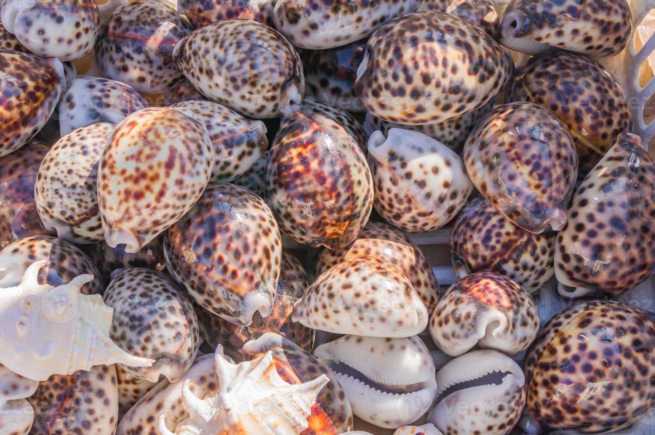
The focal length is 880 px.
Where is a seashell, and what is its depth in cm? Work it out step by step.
Location: (430, 70)
Edge pixels: (357, 78), (512, 60)
Size in pixels = √((512 − 357)² + (78 − 60)²) = 156 px
Actual size ≈ 8.0 cm
Distance from the camera = focal length × actual size ÷ size in pixels = 880 × 8.0 ÷ 156 = 45.1 cm
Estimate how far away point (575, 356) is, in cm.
44.7
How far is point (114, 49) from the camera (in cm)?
49.7
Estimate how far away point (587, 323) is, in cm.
45.4
